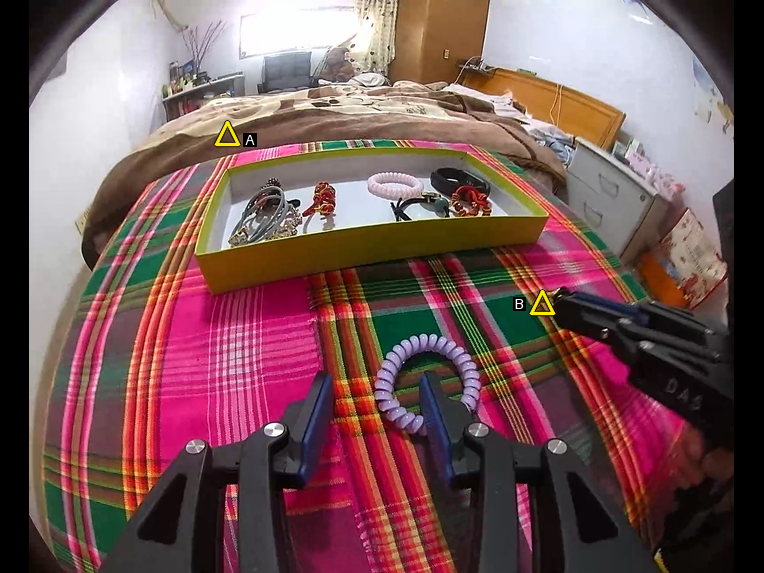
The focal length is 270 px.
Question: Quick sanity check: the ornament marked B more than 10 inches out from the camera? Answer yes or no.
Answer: no

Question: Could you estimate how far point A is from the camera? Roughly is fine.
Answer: Its depth is about 21 inches.

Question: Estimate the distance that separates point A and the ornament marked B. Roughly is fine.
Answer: Around 31 inches, point to point.

